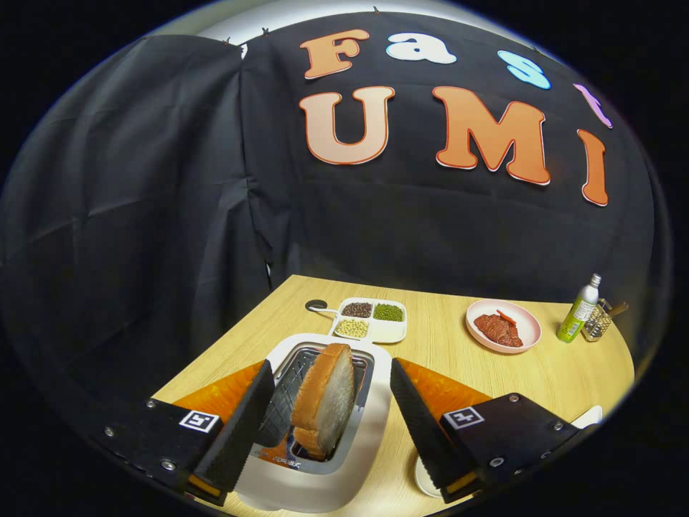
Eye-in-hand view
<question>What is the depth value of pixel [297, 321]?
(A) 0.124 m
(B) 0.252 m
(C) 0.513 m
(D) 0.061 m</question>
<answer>(C) 0.513 m</answer>
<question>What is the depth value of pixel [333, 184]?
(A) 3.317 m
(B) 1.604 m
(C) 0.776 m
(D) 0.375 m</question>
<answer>(C) 0.776 m</answer>
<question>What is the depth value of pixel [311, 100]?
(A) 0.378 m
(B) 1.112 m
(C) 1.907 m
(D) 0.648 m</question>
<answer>(D) 0.648 m</answer>
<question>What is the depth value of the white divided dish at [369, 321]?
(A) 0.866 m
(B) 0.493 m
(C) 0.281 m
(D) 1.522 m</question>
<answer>(B) 0.493 m</answer>
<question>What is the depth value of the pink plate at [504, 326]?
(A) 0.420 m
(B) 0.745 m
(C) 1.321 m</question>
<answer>(A) 0.420 m</answer>
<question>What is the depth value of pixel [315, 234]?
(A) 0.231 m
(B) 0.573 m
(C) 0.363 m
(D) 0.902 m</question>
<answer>(D) 0.902 m</answer>
